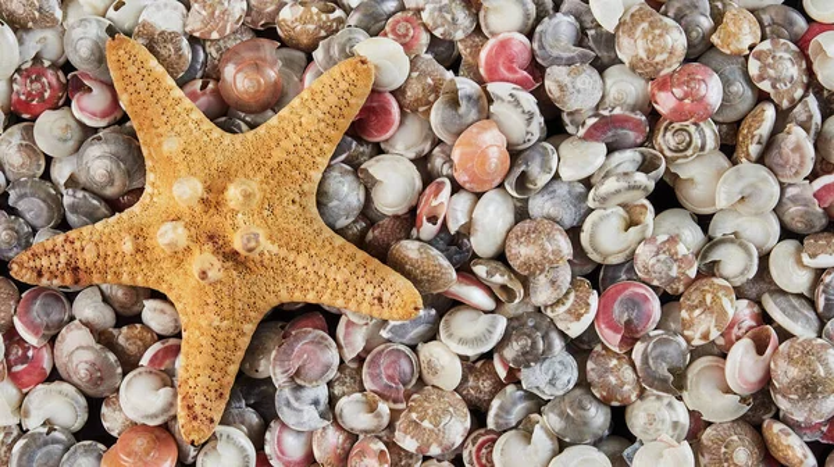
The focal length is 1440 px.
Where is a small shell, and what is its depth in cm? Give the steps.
Location: (432, 423)
Opposite edges: (396, 442), (464, 403)
Apparent size = sqrt((464 - 396)^2 + (442 - 403)^2) = 78 px
Actual size ≈ 1.5 cm
Distance from the camera = focal length * actual size / apparent size = 1440 * 1.5 / 78 = 27.7 cm
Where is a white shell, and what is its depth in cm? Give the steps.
Location: (748, 228)
Opposite edges: (710, 221), (779, 235)
Apparent size = sqrt((779 - 710)^2 + (235 - 221)^2) = 70 px
Actual size ≈ 1.3 cm
Distance from the camera = focal length * actual size / apparent size = 1440 * 1.3 / 70 = 26.7 cm
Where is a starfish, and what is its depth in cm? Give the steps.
Location: (224, 225)
Opposite edges: (182, 434), (344, 61)
Apparent size = sqrt((344 - 182)^2 + (434 - 61)^2) = 407 px
Actual size ≈ 7.5 cm
Distance from the camera = focal length * actual size / apparent size = 1440 * 7.5 / 407 = 26.5 cm
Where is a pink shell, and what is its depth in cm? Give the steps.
Location: (626, 314)
Opposite edges: (605, 343), (647, 285)
Apparent size = sqrt((647 - 605)^2 + (343 - 285)^2) = 72 px
Actual size ≈ 1.4 cm
Distance from the camera = focal length * actual size / apparent size = 1440 * 1.4 / 72 = 28.0 cm
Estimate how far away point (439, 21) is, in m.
0.278
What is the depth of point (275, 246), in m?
0.264
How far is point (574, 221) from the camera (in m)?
0.277
